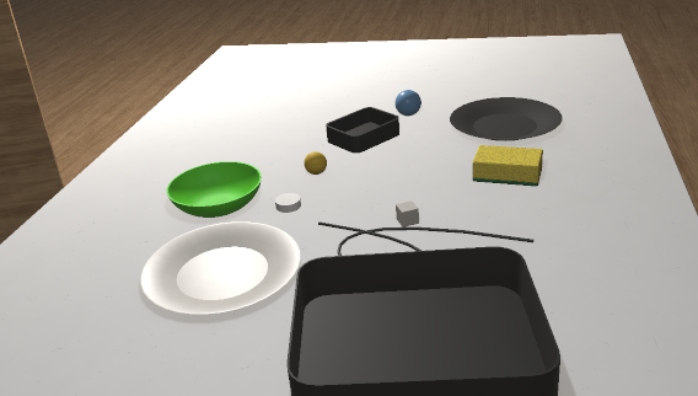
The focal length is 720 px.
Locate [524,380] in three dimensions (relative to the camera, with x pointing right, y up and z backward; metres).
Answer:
(0.181, -0.189, -0.761)

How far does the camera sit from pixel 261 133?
60.53 inches

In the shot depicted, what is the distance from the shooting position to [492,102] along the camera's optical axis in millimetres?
1533

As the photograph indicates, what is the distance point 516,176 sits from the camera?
1240mm

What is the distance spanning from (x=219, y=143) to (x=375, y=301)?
660mm

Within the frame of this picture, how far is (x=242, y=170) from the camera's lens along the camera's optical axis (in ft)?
4.284

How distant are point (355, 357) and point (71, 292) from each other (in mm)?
464

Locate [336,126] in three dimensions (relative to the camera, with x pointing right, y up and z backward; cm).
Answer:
(-2.7, 14.8, -147.6)

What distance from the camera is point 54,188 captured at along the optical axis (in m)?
2.137

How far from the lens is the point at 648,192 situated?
1.192 m

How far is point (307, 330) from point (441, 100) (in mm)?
819

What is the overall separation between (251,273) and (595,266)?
0.491 meters

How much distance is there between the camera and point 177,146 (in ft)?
4.960

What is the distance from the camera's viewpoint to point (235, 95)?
5.775 ft

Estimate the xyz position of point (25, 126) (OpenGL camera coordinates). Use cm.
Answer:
(-93.9, 20.8, -203.1)

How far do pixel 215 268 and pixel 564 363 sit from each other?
514 mm

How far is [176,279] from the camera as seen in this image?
42.06 inches
